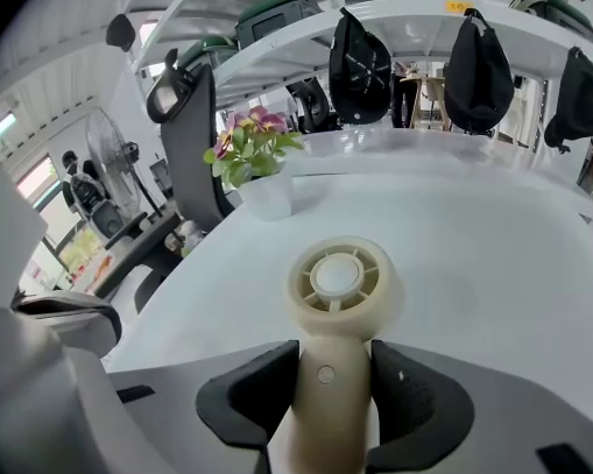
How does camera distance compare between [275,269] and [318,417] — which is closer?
[318,417]

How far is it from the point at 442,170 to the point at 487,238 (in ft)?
0.97

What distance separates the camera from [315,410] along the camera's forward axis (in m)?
0.06

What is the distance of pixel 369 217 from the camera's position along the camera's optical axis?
0.21m

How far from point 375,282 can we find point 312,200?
20.6 cm

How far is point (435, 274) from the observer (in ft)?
0.39

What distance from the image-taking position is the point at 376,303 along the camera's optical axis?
86mm

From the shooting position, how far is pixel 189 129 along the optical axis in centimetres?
51.5

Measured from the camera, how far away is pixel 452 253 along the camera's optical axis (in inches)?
4.98

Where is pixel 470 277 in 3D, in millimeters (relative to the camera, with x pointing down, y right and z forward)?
(32, 146, 102)

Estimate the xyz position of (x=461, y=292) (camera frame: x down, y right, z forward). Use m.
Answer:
(0.042, 0.130, 0.097)

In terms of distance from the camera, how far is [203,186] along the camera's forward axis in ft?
1.84

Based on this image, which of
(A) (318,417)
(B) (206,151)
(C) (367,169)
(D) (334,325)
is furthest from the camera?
(C) (367,169)

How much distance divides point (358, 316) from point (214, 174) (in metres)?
0.22

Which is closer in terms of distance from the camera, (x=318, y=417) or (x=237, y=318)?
(x=318, y=417)

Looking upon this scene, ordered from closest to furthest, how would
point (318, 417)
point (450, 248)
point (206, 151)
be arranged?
point (318, 417)
point (450, 248)
point (206, 151)

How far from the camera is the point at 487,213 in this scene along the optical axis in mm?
143

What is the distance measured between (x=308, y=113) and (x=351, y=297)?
1.66 meters

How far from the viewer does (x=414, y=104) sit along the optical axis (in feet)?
5.06

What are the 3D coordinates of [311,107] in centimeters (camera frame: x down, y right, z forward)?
(-108.3, 8.4, 132.7)

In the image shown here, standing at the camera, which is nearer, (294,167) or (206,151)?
(206,151)

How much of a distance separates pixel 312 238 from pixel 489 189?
294mm

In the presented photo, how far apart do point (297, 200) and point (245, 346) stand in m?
0.23
